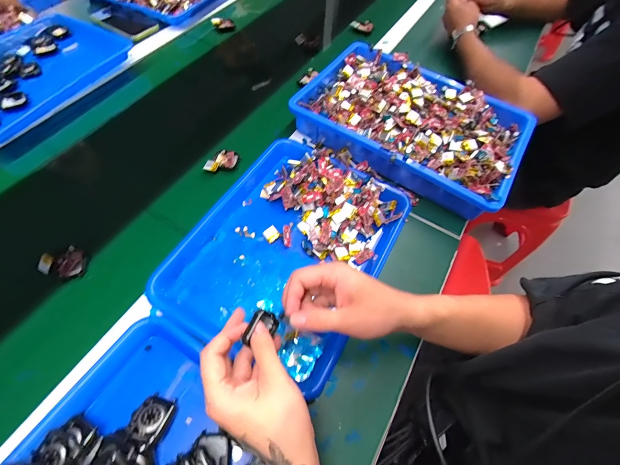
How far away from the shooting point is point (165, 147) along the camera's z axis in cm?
142.3

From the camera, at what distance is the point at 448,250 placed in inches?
18.37

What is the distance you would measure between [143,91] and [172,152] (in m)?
0.807

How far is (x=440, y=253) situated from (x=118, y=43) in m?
0.730

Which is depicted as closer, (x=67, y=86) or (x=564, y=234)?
(x=67, y=86)

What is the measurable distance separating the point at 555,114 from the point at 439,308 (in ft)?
1.562

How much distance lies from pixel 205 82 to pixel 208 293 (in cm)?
124.7

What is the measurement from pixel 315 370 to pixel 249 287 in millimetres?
133

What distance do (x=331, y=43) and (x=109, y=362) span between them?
1.402 meters

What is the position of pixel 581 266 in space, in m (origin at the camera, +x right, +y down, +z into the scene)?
(1.478, 0.187, 1.650)

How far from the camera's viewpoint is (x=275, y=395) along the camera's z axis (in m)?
0.247

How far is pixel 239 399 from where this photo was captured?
24.7 cm

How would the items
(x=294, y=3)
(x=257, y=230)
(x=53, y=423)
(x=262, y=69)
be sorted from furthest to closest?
(x=262, y=69) > (x=294, y=3) > (x=257, y=230) > (x=53, y=423)

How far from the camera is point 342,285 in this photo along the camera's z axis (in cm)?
29.3

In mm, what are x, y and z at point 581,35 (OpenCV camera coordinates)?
(600, -436, 670)

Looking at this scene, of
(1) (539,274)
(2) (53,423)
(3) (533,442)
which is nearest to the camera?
(3) (533,442)

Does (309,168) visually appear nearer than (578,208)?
Yes

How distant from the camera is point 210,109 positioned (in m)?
1.416

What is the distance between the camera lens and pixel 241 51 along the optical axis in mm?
1238

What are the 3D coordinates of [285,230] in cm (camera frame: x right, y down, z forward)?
(-3.5, -0.2, 43.3)

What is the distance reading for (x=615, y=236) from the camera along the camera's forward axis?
1495 mm

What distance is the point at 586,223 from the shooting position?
1482 mm

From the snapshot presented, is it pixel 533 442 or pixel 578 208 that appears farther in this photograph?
pixel 578 208
